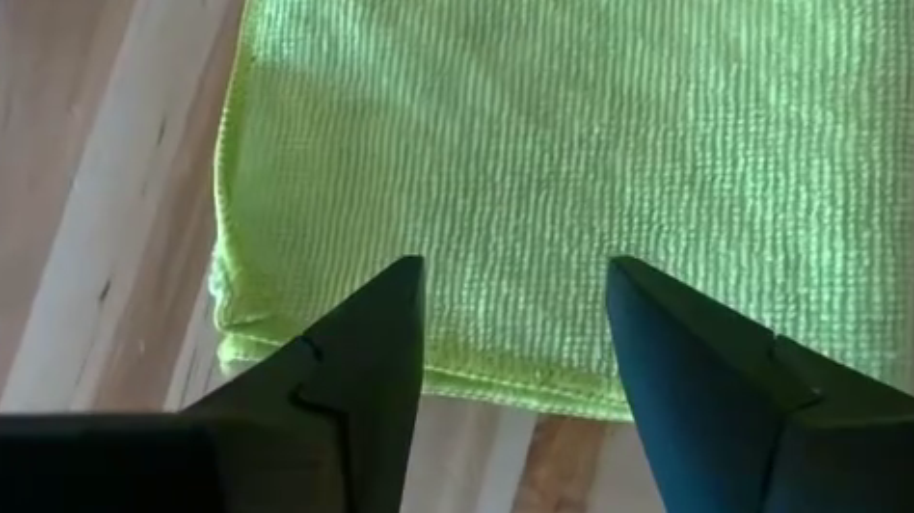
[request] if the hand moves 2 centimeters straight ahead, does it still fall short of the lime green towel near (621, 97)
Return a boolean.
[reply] True
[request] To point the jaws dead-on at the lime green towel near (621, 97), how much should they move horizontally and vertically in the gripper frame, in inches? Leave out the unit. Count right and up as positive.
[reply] (1.0, 0.9)
